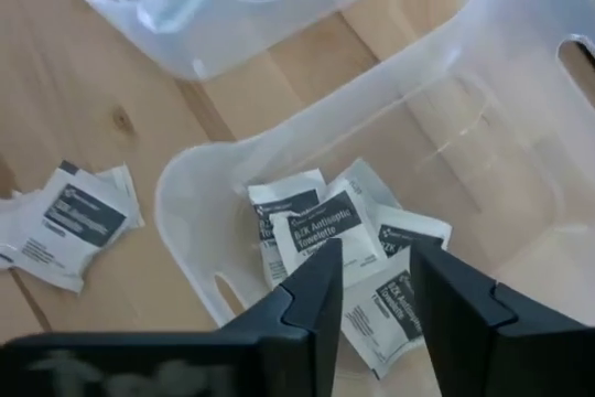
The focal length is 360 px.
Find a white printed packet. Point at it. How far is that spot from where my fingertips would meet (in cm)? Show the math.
Where the fingertips would meet: pixel (385, 257), depth ≈ 10.9 cm
White printed packet: pixel (77, 215), depth ≈ 18.6 cm
Forward = object depth − fingertip depth = 18.6 − 10.9 = 7.7 cm
Right of the fingertips ≈ -15.3 cm
Down from the fingertips ≈ -0.8 cm
Straight-line distance = √(forward² + right² + down²) = √(7.7² + (-15.3)² + (-0.8)²) = 17.1 cm
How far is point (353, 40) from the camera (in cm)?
22.4
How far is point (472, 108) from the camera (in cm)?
22.6
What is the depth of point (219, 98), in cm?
20.8
